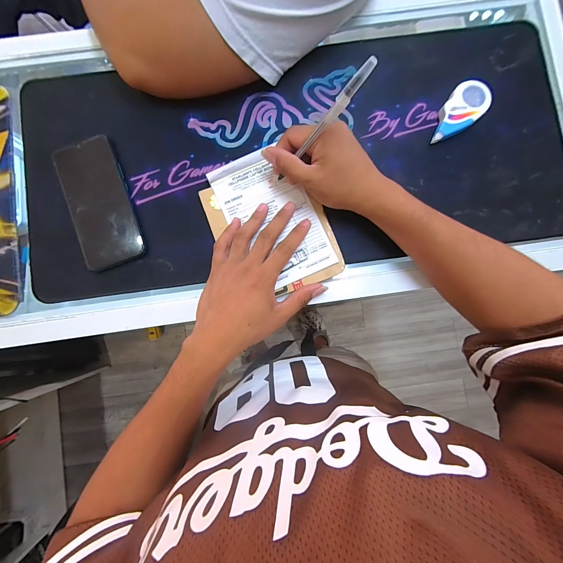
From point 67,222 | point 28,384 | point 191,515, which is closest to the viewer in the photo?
point 191,515

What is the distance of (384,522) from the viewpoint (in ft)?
0.500

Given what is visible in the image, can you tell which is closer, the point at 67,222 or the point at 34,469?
the point at 67,222

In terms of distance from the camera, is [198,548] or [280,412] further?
[280,412]

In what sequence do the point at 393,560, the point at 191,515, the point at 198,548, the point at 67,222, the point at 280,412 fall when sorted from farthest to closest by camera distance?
1. the point at 67,222
2. the point at 280,412
3. the point at 191,515
4. the point at 198,548
5. the point at 393,560

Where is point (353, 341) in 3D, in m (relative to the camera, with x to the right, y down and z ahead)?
(0.372, 0.306, 1.391)

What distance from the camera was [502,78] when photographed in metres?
0.347

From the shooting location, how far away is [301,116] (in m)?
0.349

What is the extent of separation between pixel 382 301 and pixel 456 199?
109.7cm

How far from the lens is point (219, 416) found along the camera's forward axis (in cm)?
32.9

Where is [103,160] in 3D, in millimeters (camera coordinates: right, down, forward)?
(-224, -152, 340)

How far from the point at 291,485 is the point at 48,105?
501 mm

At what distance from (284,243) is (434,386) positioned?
1.411 m

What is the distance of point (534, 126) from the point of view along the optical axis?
345 mm

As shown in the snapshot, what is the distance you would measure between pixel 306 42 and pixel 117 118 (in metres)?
0.251

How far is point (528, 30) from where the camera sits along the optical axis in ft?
1.162

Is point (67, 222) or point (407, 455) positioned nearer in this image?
point (407, 455)

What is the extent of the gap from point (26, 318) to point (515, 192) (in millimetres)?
629

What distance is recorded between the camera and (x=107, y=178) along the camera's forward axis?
33.9 centimetres

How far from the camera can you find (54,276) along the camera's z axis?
332 millimetres

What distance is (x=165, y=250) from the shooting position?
34.3cm

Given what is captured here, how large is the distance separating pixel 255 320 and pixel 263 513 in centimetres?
16.4

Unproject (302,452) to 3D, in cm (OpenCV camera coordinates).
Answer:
(1.7, 14.0, 22.2)
